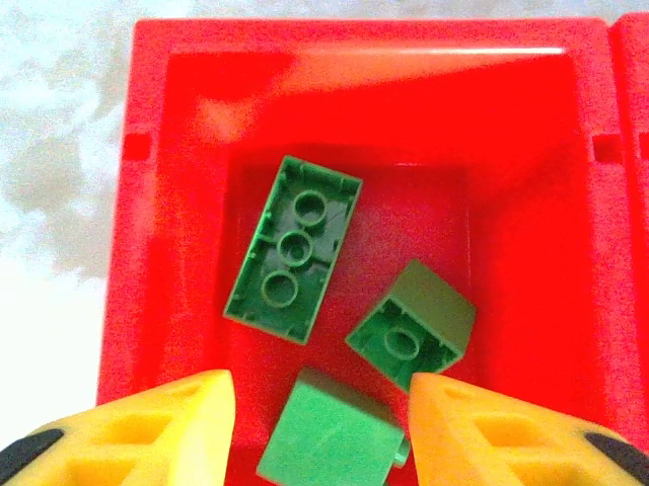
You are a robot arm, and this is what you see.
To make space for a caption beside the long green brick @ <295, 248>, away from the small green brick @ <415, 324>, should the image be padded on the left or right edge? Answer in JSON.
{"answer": "left"}
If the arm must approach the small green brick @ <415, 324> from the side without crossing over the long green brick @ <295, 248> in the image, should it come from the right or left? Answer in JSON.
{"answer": "right"}
